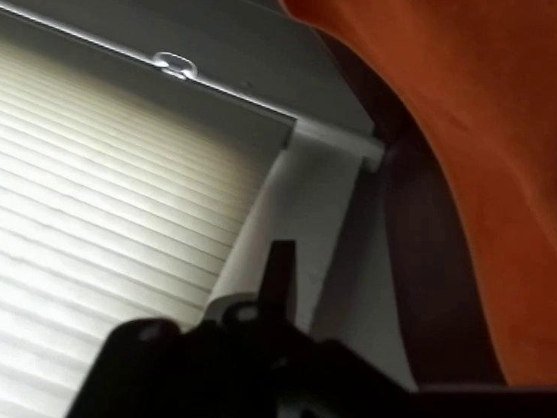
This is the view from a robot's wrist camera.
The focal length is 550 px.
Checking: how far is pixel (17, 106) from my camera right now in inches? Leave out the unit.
22.3
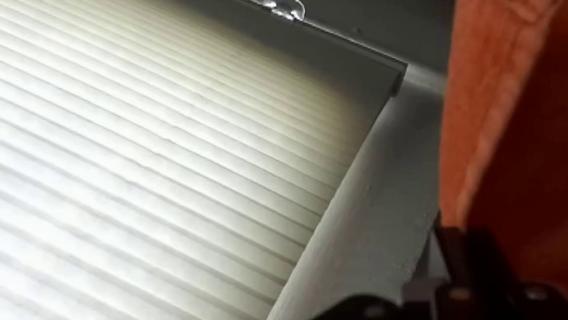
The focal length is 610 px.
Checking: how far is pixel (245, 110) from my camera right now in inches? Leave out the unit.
23.5
